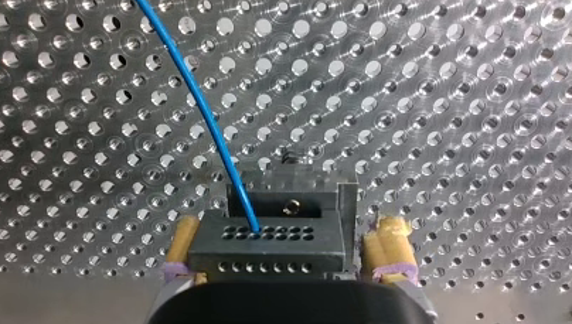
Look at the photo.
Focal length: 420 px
In the real scene, the perforated table at pixel column 443, row 96 and the surface at column 271, row 50 are separated by 99 millimetres, point to point.
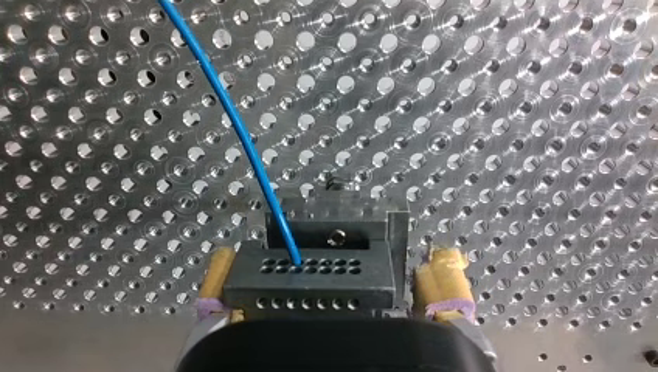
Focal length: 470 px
In the real scene, the perforated desk at pixel column 503, row 117 and the surface at column 435, row 98 are separated by 37 millimetres, point to point.
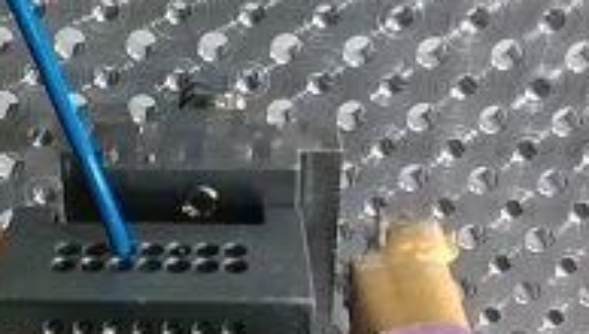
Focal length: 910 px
In the real scene, the surface at column 86, row 89 and the surface at column 523, row 247 are separated by 141 millimetres, point to point.
